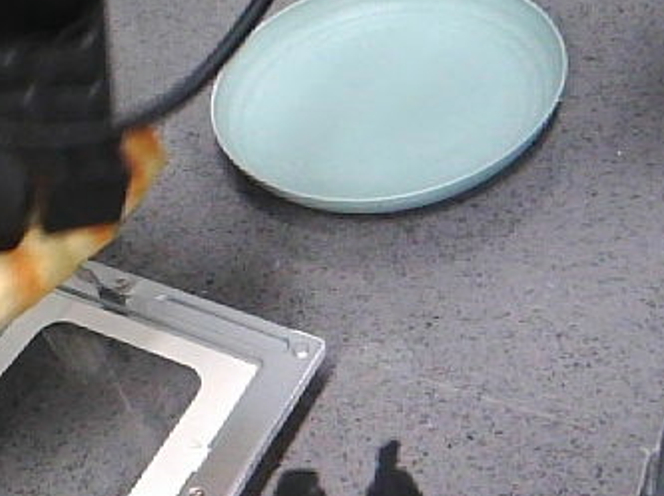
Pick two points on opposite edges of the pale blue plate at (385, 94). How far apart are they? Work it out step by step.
Physical size: about 19.5 cm
Opposite edges: (214, 93), (561, 93)
Size in pixels = 561 - 214 = 347 px
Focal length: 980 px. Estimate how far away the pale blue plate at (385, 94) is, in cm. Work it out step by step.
Distance from the camera = focal length * physical size / size in pixels = 980 * 19.5 / 347 = 55.1 cm
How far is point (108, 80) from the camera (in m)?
0.267
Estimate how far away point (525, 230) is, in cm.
48.8
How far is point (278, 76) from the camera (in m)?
0.590
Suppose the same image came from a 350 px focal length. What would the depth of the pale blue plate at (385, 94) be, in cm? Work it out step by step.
Distance from the camera = focal length * physical size / size in pixels = 350 * 19.5 / 347 = 19.7 cm
